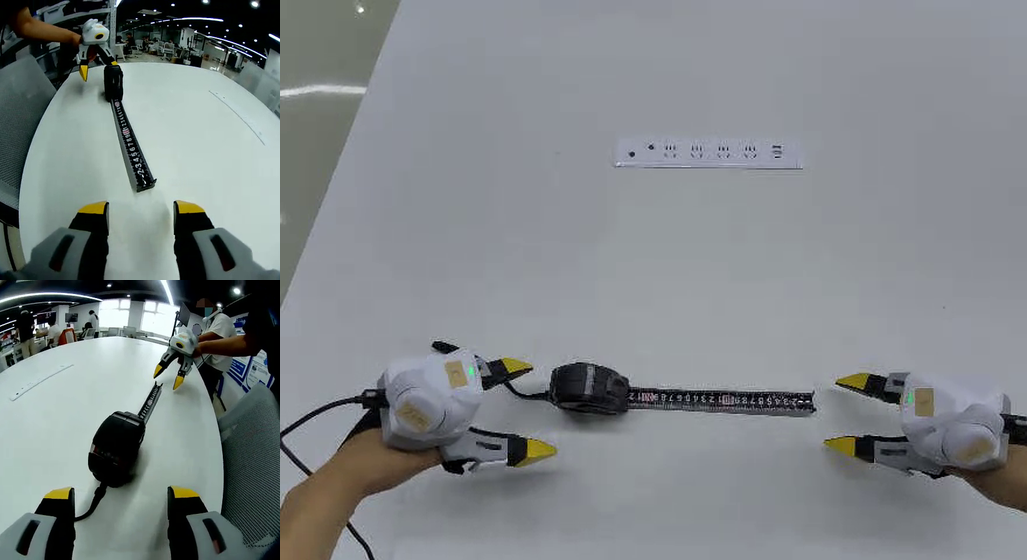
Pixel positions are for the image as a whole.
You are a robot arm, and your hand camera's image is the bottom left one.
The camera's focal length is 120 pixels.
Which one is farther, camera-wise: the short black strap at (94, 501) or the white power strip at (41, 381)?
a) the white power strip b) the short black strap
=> a
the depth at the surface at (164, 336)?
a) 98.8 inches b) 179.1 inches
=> b
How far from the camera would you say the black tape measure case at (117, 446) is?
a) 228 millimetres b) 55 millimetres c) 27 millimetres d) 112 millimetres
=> d
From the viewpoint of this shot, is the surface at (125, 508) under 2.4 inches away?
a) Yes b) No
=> b
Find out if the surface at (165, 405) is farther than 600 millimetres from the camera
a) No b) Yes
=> a
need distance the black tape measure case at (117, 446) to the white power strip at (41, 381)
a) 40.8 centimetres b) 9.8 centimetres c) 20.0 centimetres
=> a
